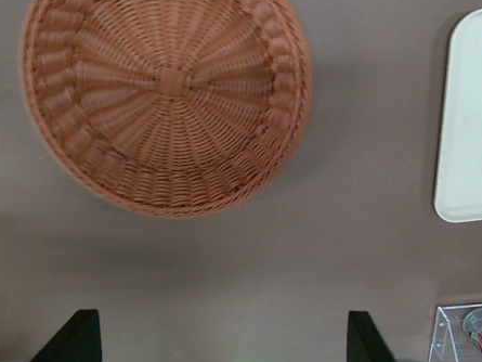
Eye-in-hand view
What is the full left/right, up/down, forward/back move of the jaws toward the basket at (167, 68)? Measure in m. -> 0.086 to the left, 0.125 up, 0.322 forward
